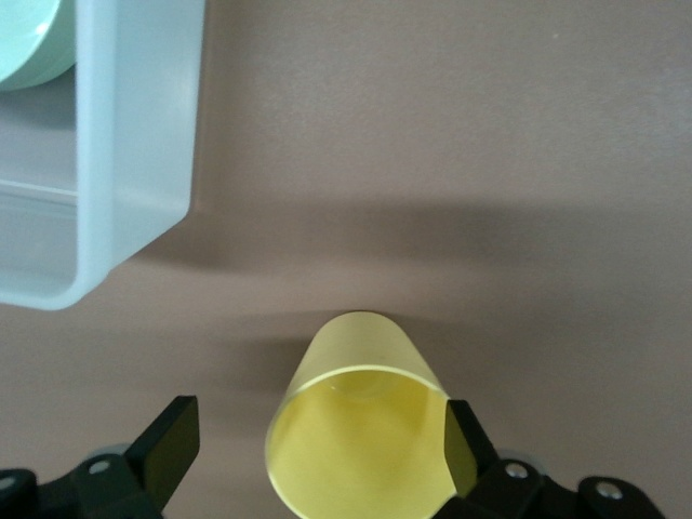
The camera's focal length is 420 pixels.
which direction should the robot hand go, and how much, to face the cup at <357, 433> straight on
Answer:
right by 1.4 cm; down by 2.7 cm
